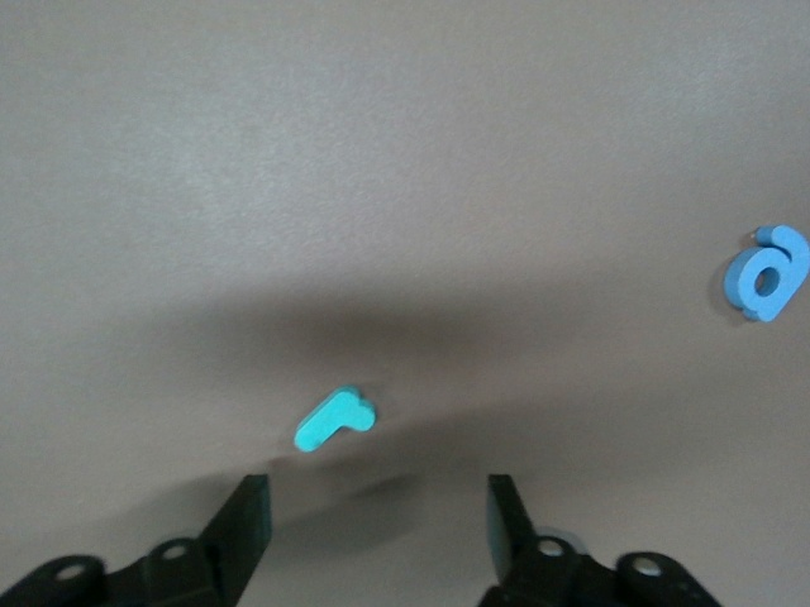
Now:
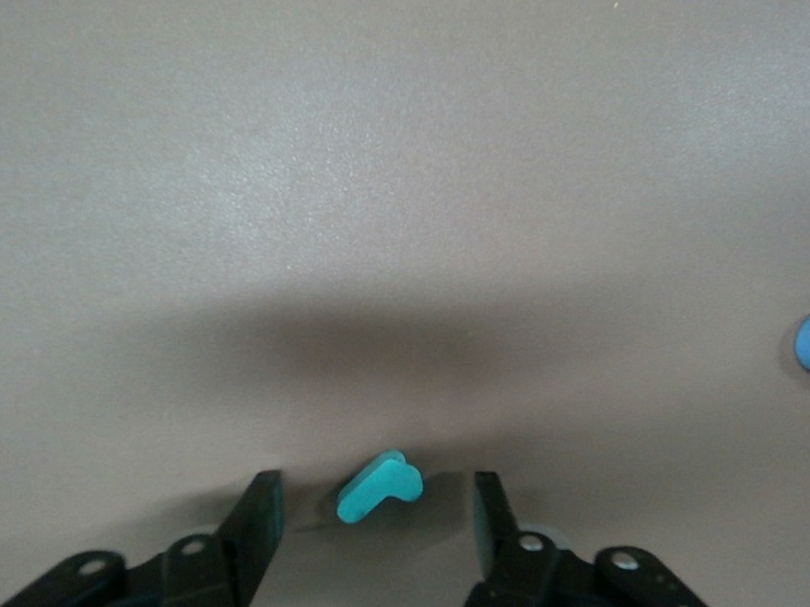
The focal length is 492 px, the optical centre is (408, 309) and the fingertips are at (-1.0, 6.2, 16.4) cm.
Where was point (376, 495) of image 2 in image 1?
[331, 425]
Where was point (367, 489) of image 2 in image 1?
[322, 420]
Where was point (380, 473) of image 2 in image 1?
[334, 405]
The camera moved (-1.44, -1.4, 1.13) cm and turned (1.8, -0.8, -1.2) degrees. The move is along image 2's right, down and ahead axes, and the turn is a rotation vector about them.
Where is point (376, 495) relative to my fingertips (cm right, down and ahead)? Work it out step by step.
Match in image 1: (331, 425)
Lens distortion: small
Without the rotation = (331, 425) rotated by (-1.8, 0.8, 1.2) degrees = (335, 440)
Parallax in y = 440 − 495 = -55 px
Pixels from centre = 440 − 309 = 131 px
Depth = (focal length × move down − pixels from centre × move ahead) / parallax = (492 × (-1.4) − 131 × 1.13) / (-55) = (-688.8 − 148.03) / (-55) = -836.83 / (-55) = 15.2 cm
Right of the camera = (x − centre x) × depth / focal length = (376 − 408) × 15.2 / 492 = -1.0 cm
Down from the camera = (y − centre y) × depth / focal length = (495 − 309) × 15.2 / 492 = 5.7 cm
Offset = (right, down, depth) − fingertips = (-1.0, 5.7, 15.2) − (-1.0, 6.2, 16.4) = (0.0, -0.5, -1.2) cm
Between the fingers? yes
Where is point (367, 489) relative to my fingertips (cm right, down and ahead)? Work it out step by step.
Match in image 1: (322, 420)
Lens distortion: small
Without the rotation = (322, 420) rotated by (-1.8, 0.8, 1.2) degrees = (326, 434)
Parallax in y = 434 − 489 = -55 px
Pixels from centre = 434 − 309 = 125 px
Depth = (focal length × move down − pixels from centre × move ahead) / parallax = (492 × (-1.4) − 125 × 1.13) / (-55) = (-688.8 − 141.25) / (-55) = -830.05 / (-55) = 15.1 cm
Right of the camera = (x − centre x) × depth / focal length = (367 − 408) × 15.1 / 492 = -1.3 cm
Down from the camera = (y − centre y) × depth / focal length = (489 − 309) × 15.1 / 492 = 5.5 cm
Offset = (right, down, depth) − fingertips = (-1.3, 5.5, 15.1) − (-1.0, 6.2, 16.4) = (-0.3, -0.7, -1.3) cm
Between the fingers? yes
